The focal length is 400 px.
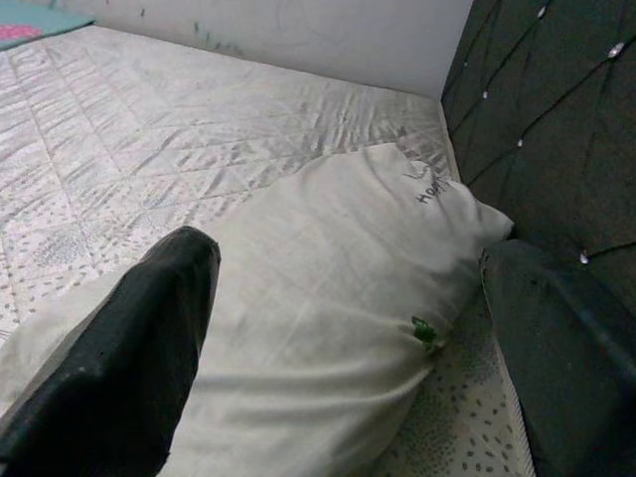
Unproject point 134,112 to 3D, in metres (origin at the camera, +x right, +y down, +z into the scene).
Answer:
(-0.411, -0.271, 0.899)

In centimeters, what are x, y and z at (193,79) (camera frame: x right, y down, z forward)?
(-34.5, -42.5, 110.4)

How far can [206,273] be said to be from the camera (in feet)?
0.295

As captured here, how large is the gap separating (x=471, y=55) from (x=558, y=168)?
612 mm

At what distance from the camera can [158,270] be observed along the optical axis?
7.3 centimetres

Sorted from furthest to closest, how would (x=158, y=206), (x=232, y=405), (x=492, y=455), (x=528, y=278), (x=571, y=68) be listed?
(x=158, y=206) → (x=571, y=68) → (x=492, y=455) → (x=232, y=405) → (x=528, y=278)

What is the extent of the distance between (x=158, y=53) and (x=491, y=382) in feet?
4.038

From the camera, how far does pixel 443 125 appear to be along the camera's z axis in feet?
3.595

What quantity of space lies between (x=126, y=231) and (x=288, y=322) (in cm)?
38.5

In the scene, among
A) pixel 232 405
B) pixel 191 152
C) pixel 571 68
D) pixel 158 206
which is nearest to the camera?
pixel 232 405

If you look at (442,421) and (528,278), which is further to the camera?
(442,421)

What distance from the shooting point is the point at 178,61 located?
1187mm

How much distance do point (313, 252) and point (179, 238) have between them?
320 millimetres

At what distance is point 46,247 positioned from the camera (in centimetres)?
56.1

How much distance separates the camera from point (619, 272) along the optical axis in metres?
0.381

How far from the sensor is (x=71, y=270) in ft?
1.764

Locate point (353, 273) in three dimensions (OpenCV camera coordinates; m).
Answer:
(0.032, 0.038, 0.396)

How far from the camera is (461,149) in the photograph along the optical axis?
0.926 meters

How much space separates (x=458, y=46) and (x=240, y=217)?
984mm

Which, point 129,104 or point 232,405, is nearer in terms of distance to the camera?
point 232,405

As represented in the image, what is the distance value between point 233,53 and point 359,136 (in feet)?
2.000

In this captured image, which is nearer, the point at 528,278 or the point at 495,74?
the point at 528,278

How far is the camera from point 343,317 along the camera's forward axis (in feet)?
1.177
